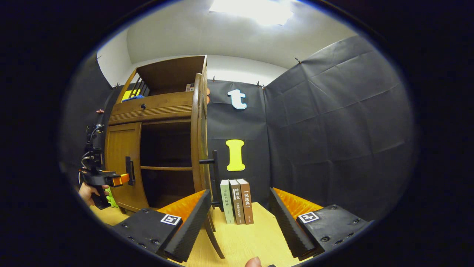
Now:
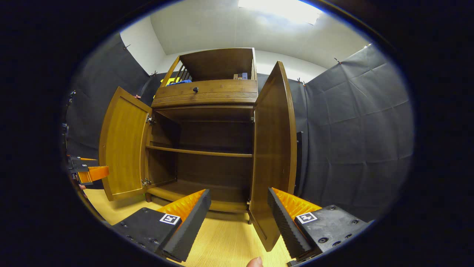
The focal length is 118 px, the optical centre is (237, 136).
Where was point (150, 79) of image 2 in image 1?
[113, 92]
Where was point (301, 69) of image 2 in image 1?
[263, 73]
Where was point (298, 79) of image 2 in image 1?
[257, 83]
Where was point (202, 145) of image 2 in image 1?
[159, 159]
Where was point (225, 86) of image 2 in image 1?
[170, 100]
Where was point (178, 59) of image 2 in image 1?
[135, 72]
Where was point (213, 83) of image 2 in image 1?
[159, 98]
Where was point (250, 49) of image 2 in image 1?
[203, 56]
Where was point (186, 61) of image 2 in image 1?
[142, 73]
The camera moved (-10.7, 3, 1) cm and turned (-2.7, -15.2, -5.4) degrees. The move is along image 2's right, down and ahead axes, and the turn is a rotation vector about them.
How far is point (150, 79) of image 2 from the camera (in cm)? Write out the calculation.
Same point in image 1: (113, 92)
Lens distortion: too large to triangulate
Depth ≈ 100.6 cm
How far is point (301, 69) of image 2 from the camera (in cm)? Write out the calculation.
Same point in image 1: (263, 73)
Lens distortion: too large to triangulate
Depth ≈ 179.4 cm
